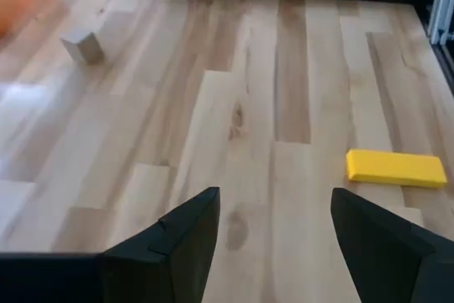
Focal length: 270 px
If the plain wood cube located at (84, 46) tows the yellow bar behind it, which way is the pair heading in the image, right or left? Left
Assuming x increases rightward, does the yellow bar have a larger x-coordinate than the image's centre pixel? Yes
If the photo is revealed on screen with an upward wipe, which of the yellow bar or the plain wood cube located at (84, 46) shows up first? The yellow bar
